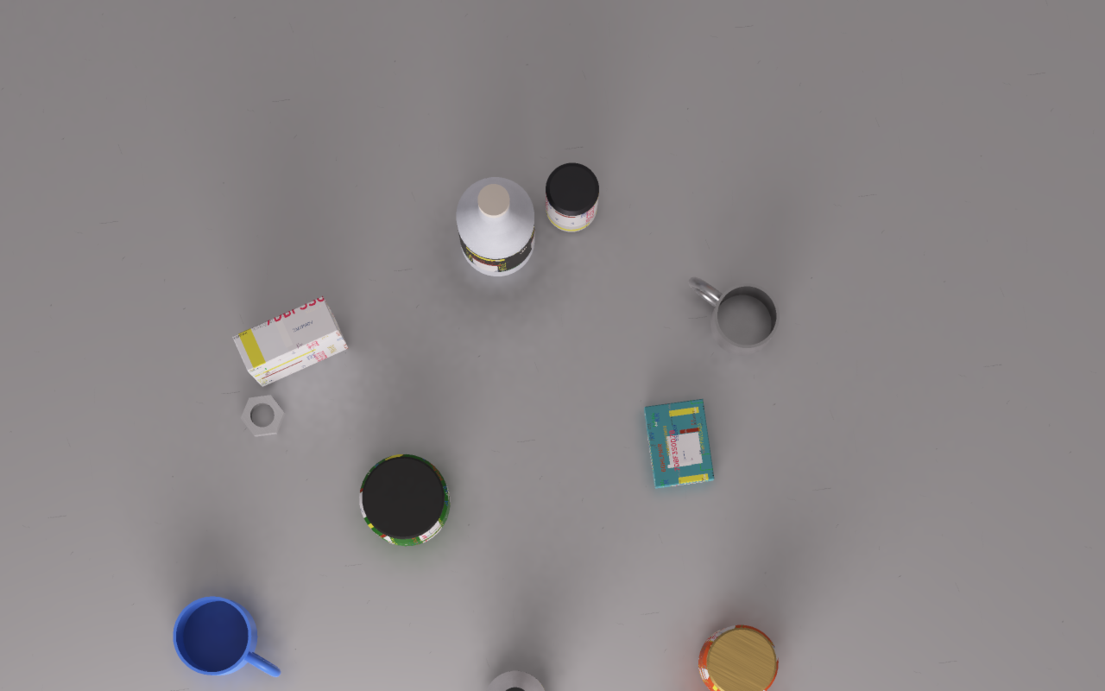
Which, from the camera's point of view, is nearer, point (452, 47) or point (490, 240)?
point (490, 240)

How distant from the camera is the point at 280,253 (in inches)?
143.02

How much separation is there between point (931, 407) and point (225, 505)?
0.724 m

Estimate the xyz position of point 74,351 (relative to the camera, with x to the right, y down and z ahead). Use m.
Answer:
(-0.487, 0.007, 3.623)

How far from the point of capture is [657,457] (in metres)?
3.580

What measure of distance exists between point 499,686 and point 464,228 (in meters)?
0.446

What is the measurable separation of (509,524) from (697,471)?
0.199 m

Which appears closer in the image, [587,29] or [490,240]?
[490,240]

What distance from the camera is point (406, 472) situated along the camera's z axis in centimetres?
350.9

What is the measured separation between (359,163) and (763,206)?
416mm

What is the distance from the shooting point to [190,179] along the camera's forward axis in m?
3.640

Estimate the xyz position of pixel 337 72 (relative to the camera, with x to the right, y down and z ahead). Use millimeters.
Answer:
(-220, -280, 3651)

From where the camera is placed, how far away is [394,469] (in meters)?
3.510

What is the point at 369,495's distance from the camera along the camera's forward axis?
350.7cm

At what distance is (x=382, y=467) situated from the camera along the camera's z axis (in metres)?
3.510

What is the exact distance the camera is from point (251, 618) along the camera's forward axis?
3.581 m
